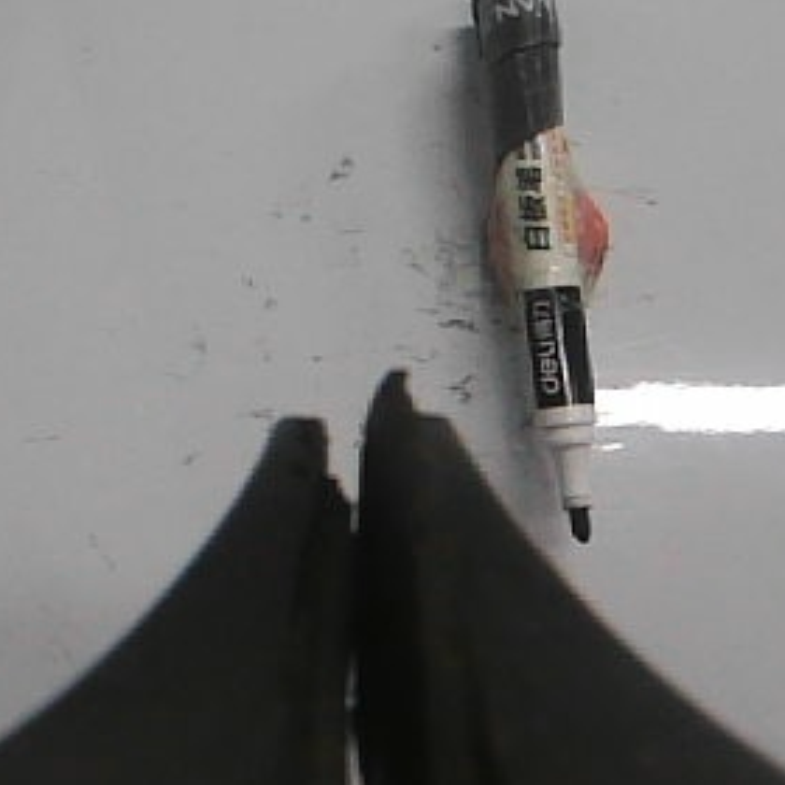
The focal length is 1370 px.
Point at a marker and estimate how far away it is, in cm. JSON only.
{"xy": [545, 228], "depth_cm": 32.5}
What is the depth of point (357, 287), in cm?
35.2
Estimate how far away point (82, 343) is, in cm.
35.4
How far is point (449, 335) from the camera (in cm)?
34.9
